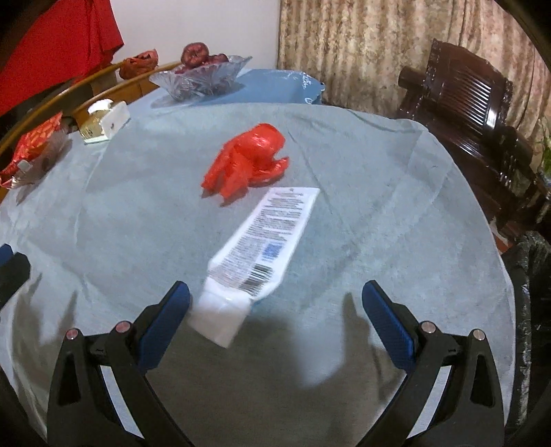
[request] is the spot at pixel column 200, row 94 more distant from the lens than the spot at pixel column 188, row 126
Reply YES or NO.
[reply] YES.
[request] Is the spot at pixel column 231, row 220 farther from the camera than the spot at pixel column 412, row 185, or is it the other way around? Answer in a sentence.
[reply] The spot at pixel column 412, row 185 is the farther one.
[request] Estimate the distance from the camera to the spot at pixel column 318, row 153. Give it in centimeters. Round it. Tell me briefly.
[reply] Close to 22 centimeters.
